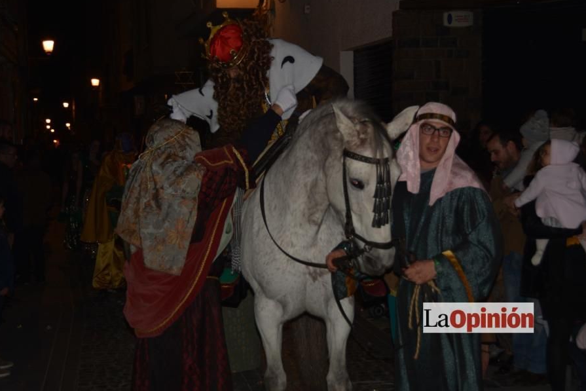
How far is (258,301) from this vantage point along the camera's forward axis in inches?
187

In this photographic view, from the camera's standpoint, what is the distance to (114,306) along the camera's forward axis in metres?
9.29

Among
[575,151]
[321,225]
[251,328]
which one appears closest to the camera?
[321,225]

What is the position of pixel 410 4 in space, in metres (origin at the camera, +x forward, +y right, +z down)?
(9.43, 1.47, -2.39)

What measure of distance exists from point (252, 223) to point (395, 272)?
1.14 meters

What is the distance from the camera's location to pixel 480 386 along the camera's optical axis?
383 centimetres

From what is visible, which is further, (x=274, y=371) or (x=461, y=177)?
(x=274, y=371)

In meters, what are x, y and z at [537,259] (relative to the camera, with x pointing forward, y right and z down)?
(5.48, 1.77, 0.46)

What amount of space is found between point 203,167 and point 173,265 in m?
0.59

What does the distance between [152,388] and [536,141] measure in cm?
371

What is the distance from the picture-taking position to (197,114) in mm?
5927

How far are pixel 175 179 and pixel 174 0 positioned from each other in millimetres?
18852

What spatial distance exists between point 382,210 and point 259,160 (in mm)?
1320

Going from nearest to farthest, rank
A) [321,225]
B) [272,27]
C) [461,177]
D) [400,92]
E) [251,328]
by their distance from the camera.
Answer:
[461,177]
[321,225]
[251,328]
[400,92]
[272,27]

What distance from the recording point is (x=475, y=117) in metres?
9.69

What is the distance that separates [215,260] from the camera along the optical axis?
472 centimetres

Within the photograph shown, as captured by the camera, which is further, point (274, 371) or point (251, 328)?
point (251, 328)

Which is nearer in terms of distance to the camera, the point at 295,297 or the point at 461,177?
the point at 461,177

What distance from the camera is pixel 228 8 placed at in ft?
52.7

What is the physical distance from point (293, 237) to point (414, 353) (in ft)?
3.30

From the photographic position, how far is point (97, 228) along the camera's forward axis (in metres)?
10.2

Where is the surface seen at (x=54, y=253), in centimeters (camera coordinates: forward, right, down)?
(1395, -443, 107)

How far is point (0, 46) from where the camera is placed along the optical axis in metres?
19.9
